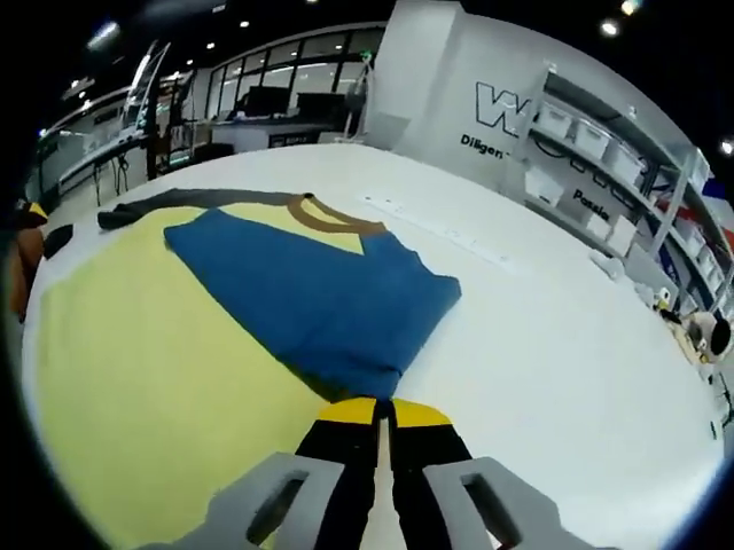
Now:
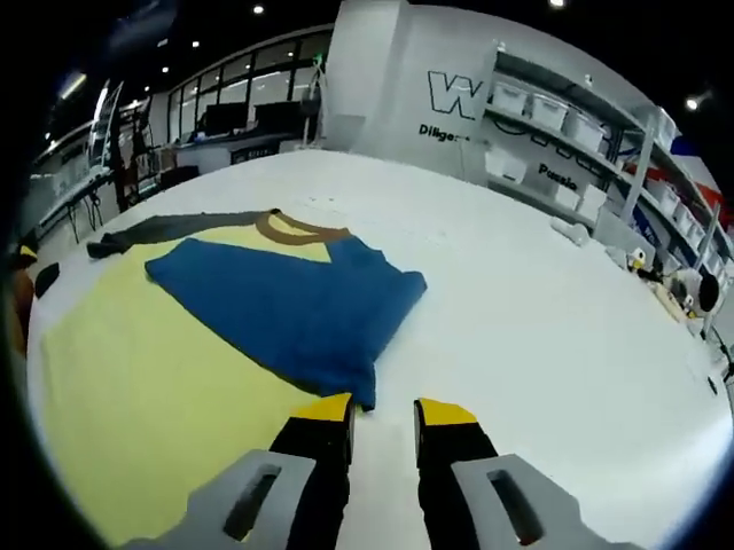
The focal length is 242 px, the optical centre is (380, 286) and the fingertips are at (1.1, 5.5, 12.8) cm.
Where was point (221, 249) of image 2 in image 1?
[248, 225]
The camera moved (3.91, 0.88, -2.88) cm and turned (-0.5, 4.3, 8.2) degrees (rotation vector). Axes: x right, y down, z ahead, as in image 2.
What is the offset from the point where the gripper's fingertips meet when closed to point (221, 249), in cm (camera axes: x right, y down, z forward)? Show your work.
Same point in image 1: (248, 225)
Lens distortion: too large to triangulate
Depth ≈ 23.7 cm
Right of the camera ≈ -18.5 cm
Down from the camera ≈ -4.4 cm
Offset = (right, down, depth) − fingertips = (-18.5, -4.4, 23.7) − (1.1, 5.5, 12.8) = (-19.6, -9.9, 10.9) cm
Between the fingers? no
